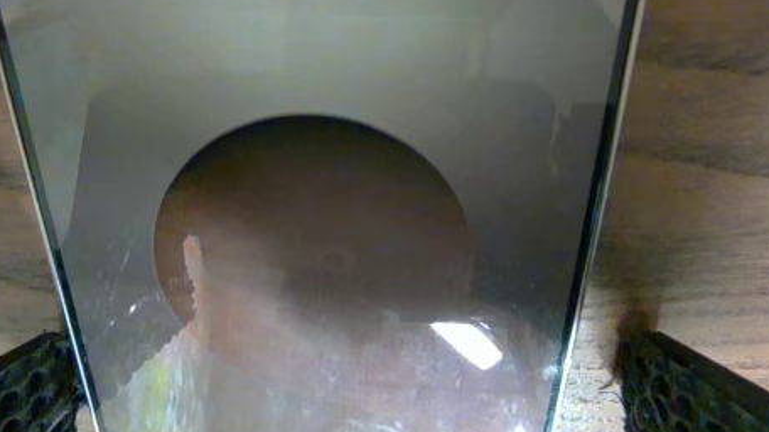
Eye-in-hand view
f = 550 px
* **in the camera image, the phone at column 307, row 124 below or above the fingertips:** above
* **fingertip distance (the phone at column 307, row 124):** 4.5 cm
